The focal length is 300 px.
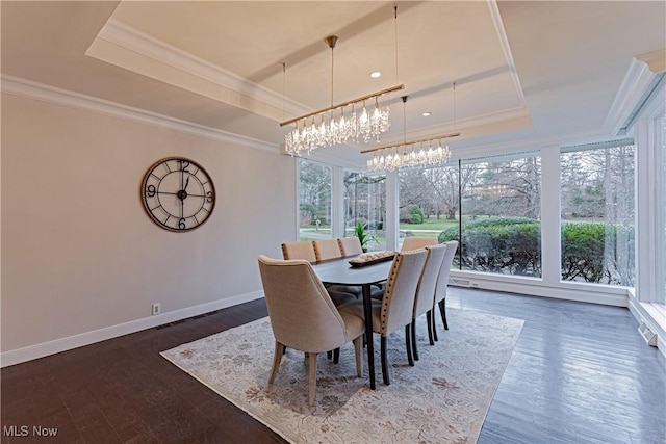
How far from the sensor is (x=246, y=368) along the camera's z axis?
253 cm

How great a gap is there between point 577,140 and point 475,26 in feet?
11.2

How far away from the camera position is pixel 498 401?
6.79 ft

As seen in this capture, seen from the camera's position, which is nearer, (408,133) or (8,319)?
(8,319)

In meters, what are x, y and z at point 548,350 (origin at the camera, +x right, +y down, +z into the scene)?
(2.04, 1.22, 2.81)

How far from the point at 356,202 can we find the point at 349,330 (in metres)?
4.77

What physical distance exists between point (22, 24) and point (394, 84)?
2.96m

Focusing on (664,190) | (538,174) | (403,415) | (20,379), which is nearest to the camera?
(403,415)

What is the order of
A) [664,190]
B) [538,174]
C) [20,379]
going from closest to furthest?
1. [20,379]
2. [664,190]
3. [538,174]

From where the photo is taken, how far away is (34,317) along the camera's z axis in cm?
272

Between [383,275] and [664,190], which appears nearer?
[383,275]

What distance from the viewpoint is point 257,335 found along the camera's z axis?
10.6 feet

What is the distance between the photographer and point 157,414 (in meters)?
1.96

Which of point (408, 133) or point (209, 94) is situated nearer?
point (209, 94)

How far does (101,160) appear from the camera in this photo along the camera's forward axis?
3088 mm

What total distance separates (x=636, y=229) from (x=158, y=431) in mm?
5312

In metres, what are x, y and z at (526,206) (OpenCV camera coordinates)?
(3.27, -0.26, 5.04)

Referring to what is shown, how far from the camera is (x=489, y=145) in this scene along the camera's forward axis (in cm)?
505

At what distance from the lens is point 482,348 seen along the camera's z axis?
2.86 metres

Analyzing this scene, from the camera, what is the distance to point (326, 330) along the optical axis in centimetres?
202

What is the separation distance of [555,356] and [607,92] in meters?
2.60

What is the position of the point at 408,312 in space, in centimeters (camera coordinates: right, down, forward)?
(63, 76, 248)

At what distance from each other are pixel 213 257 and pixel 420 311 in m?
2.84
